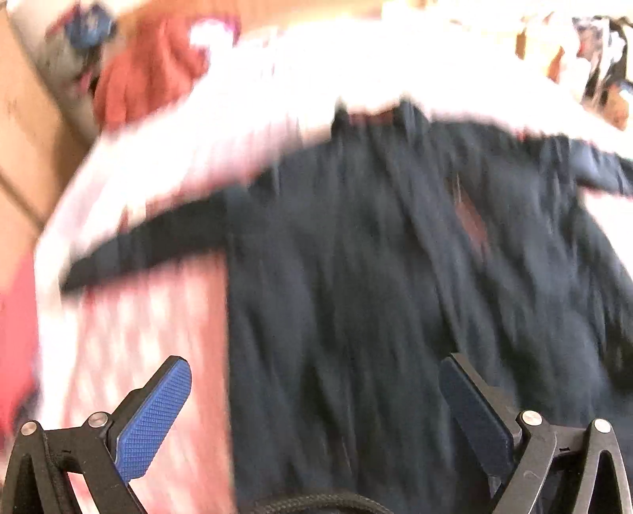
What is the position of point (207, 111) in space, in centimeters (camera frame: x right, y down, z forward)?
(-37.9, -52.0, 70.9)

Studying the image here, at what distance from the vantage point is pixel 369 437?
236 mm

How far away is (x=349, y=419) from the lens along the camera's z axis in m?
0.254

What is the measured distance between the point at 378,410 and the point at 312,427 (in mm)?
83

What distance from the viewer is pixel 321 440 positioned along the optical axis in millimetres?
252

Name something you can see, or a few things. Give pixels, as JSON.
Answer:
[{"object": "large dark navy jacket", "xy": [375, 276]}, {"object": "red garment", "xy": [146, 78]}, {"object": "sleeve", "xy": [150, 240]}]

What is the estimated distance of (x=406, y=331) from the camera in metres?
0.279

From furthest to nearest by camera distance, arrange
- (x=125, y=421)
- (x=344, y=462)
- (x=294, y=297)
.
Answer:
(x=294, y=297), (x=344, y=462), (x=125, y=421)

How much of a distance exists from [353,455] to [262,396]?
135 millimetres

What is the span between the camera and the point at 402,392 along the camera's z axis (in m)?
0.248

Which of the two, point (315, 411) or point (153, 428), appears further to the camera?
point (315, 411)

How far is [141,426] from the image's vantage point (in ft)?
0.180

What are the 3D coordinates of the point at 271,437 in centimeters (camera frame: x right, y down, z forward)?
(-5.5, 21.5, 25.5)

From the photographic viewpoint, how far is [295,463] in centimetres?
23.7

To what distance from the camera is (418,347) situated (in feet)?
0.878

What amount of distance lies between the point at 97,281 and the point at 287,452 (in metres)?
0.487

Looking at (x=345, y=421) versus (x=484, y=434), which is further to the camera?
(x=345, y=421)

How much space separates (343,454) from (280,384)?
0.119 meters
